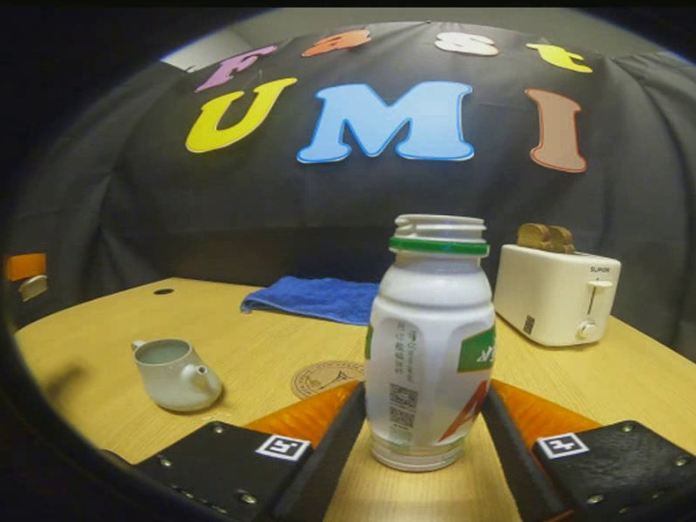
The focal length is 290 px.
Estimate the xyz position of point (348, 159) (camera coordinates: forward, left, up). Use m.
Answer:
(0.547, 0.007, 0.231)

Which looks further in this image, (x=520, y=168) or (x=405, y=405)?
(x=520, y=168)

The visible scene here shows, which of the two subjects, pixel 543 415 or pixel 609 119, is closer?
pixel 543 415

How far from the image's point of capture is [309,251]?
59.0 cm

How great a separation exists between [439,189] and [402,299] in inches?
18.27

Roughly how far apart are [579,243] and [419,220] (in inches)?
21.99

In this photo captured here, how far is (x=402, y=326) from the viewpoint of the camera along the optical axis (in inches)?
3.96

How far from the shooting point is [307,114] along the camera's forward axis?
0.55 m

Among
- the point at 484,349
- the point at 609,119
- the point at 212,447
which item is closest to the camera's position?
the point at 212,447

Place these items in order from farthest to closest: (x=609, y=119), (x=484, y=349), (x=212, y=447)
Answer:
(x=609, y=119) → (x=484, y=349) → (x=212, y=447)

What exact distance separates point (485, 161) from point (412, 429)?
21.07 inches

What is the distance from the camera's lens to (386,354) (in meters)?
0.11

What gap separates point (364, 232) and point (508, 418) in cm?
48.9

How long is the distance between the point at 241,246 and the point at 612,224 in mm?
830

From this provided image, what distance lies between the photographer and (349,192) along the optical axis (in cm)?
54.9

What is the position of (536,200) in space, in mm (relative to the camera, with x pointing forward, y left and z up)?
(466, -354, 151)

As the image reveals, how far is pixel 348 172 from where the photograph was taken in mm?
548

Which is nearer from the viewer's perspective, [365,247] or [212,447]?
[212,447]

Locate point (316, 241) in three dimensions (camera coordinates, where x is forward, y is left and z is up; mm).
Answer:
(582, 64, 46)

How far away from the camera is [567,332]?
0.895ft

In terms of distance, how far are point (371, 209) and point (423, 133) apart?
19.9cm

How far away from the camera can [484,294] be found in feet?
0.33

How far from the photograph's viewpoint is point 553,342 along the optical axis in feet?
0.92
